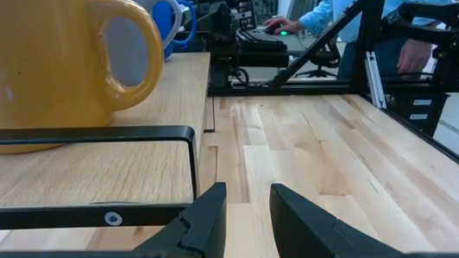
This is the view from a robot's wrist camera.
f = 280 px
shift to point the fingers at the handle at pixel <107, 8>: Left by 79 millimeters, then up by 76 millimeters
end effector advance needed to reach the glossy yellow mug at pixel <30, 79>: 56 millimeters
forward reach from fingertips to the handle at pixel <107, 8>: 85 millimeters
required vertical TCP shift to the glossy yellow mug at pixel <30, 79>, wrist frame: Up by 38 millimeters
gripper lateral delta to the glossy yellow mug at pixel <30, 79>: Left by 115 millimeters
